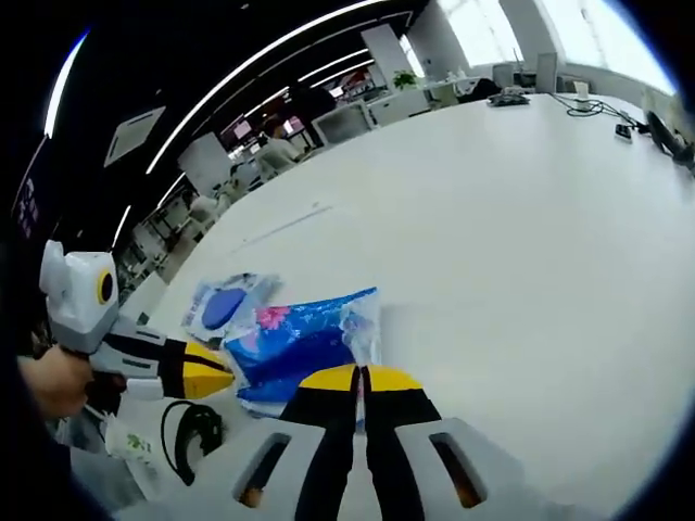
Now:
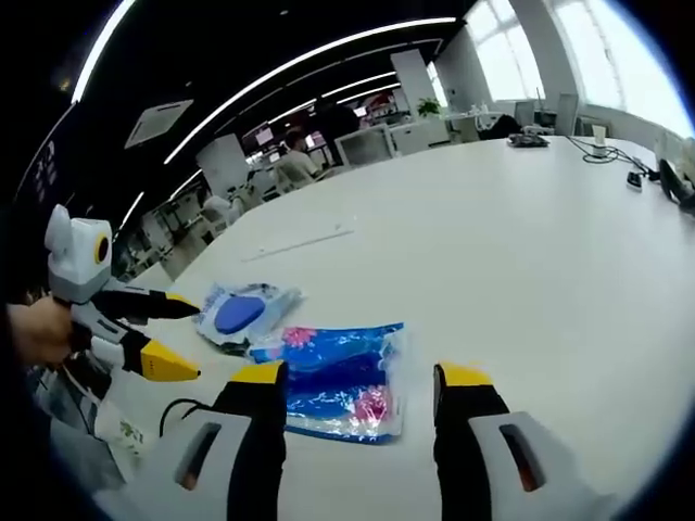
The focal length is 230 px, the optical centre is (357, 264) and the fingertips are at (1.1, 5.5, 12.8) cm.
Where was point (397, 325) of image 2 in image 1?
[369, 290]
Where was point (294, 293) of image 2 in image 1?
[272, 278]
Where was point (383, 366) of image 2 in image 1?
[347, 340]
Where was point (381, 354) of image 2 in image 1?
[342, 327]
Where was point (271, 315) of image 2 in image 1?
[251, 303]
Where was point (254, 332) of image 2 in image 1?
[234, 323]
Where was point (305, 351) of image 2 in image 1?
[280, 331]
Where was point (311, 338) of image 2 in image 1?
[285, 317]
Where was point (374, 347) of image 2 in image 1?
[332, 321]
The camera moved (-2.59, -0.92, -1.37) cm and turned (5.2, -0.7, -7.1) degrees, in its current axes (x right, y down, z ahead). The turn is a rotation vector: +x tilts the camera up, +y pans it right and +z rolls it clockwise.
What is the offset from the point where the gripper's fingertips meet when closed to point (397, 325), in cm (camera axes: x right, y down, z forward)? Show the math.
Match in image 1: (369, 290)
Lens distortion: too large to triangulate
Estimated depth ≈ 19.7 cm
Right of the camera ≈ 3.6 cm
Down from the camera ≈ 5.4 cm
Offset = (right, down, depth) − fingertips = (3.6, 5.4, 19.7) − (1.1, 5.5, 12.8) = (2.5, -0.1, 6.9) cm
Between the fingers? no
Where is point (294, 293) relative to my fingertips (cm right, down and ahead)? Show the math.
Match in image 1: (272, 278)
Lens distortion: too large to triangulate
Estimated depth ≈ 29.6 cm
Right of the camera ≈ -8.3 cm
Down from the camera ≈ 3.9 cm
Offset = (right, down, depth) − fingertips = (-8.3, 3.9, 29.6) − (1.1, 5.5, 12.8) = (-9.4, -1.6, 16.8) cm
Between the fingers? no
